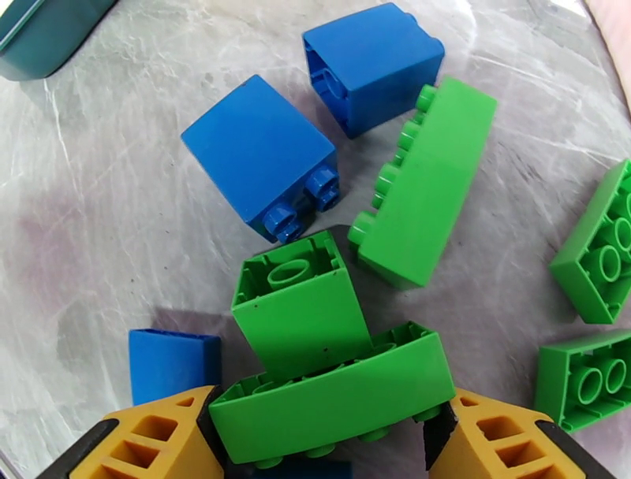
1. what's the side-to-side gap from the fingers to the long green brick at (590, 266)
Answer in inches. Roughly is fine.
right by 4in
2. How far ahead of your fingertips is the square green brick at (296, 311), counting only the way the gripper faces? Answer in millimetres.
7mm
